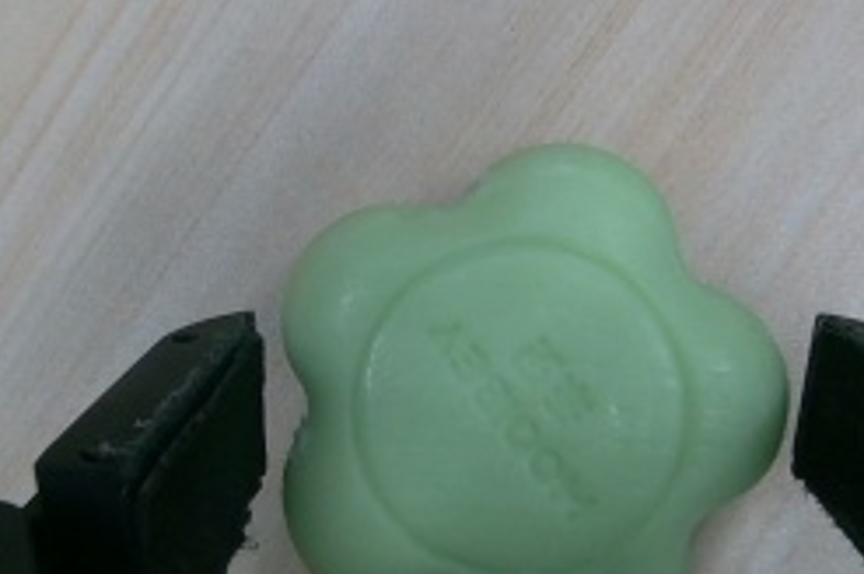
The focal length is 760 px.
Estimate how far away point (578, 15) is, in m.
0.124
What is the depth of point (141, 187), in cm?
12.7
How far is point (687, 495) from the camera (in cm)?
8.8
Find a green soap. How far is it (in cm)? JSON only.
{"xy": [543, 386], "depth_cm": 8.7}
